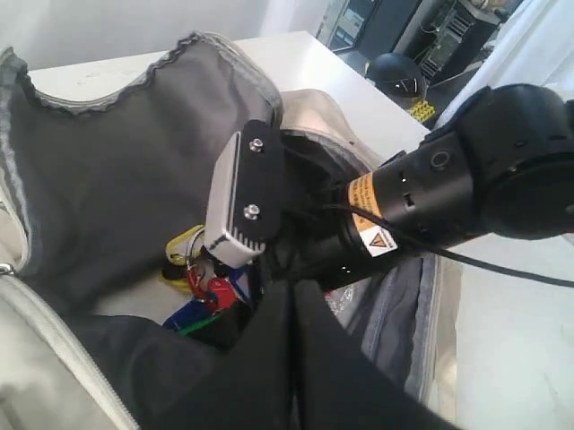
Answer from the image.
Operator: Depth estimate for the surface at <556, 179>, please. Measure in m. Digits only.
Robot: 0.186
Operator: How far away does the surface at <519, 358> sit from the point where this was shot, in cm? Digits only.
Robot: 52.3
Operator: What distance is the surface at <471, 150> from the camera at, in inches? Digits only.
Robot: 8.5
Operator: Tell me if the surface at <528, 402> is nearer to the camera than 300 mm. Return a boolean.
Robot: false
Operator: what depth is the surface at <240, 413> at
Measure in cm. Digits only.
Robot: 6.3
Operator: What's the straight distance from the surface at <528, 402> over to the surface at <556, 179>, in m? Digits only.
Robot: 0.406
